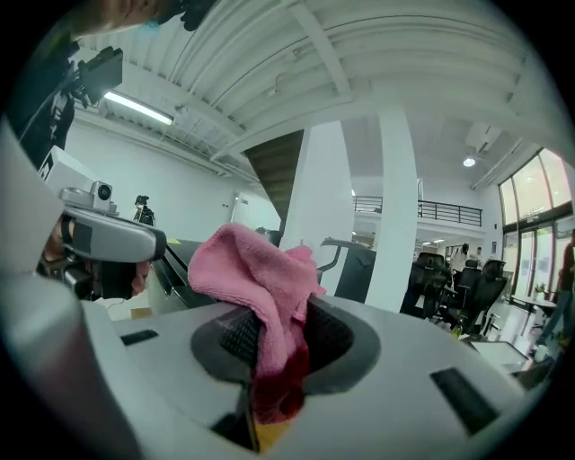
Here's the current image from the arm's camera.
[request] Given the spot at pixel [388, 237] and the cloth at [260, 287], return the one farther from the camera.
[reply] the spot at pixel [388, 237]
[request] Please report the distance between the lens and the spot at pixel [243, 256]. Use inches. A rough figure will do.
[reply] 4 inches
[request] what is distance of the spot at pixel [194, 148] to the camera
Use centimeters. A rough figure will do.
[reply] 260 centimeters
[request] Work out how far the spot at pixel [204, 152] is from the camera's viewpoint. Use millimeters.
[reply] 2770 millimeters
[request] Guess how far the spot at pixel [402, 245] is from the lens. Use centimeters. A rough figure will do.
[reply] 64 centimeters
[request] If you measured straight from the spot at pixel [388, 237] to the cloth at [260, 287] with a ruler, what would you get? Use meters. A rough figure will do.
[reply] 0.88 meters
